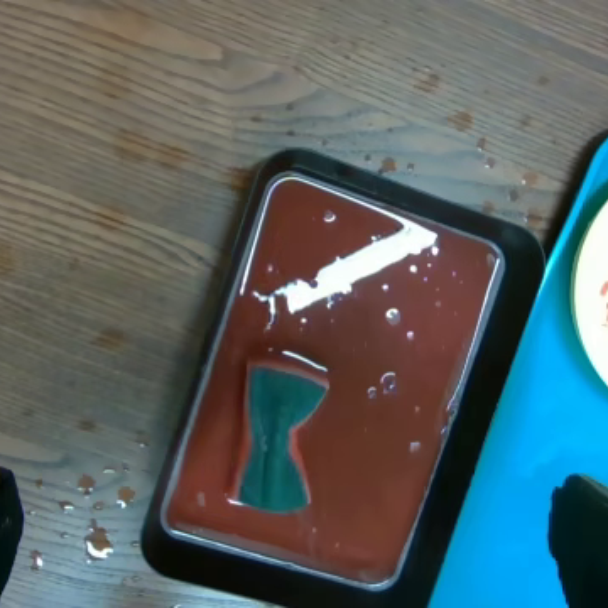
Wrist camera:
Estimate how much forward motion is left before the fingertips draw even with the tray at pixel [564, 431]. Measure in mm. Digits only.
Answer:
239
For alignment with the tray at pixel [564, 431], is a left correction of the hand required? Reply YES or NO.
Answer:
NO
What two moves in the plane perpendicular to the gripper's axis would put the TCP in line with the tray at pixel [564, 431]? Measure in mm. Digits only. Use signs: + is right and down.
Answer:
198, 179
